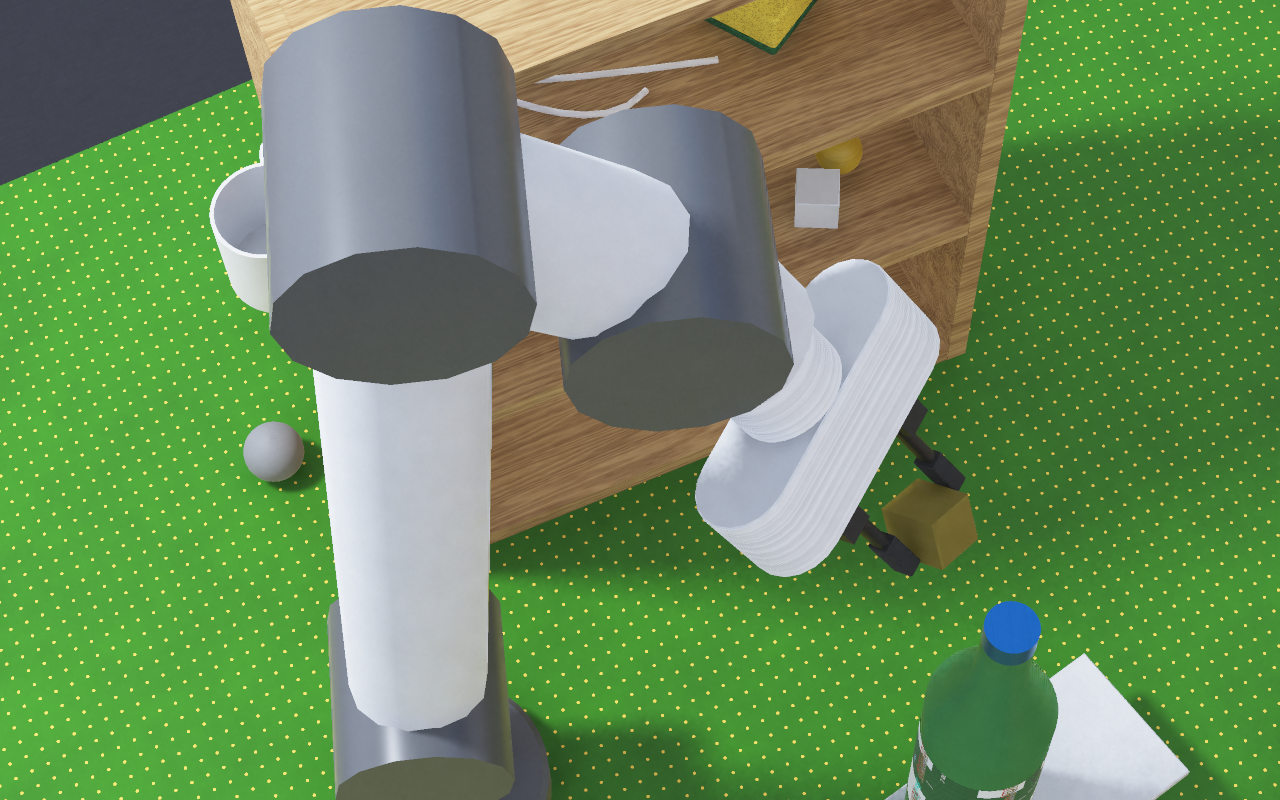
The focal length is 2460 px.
**Of the two, the cube at pixel (x=817, y=198) and the bottle at pixel (x=986, y=716), which one is farther back?**
cube

**How far is the cube at pixel (x=817, y=198) away from the block at pixel (x=931, y=522) (meters)? Digits only.**
0.3

**Assess if the ball at pixel (x=273, y=451) is at a larger distance from the camera than the block at pixel (x=931, y=522).**
Yes

**Q: distance between the bottle at pixel (x=986, y=716) and the ball at pixel (x=273, y=451) (meters)? Digits only.**
0.6

**Depth estimate for the point at (x=1257, y=36), please. I need it in meters. Digits only.**
1.9

**Range to the point at (x=1194, y=591) (meters)? Digits only.**
1.7

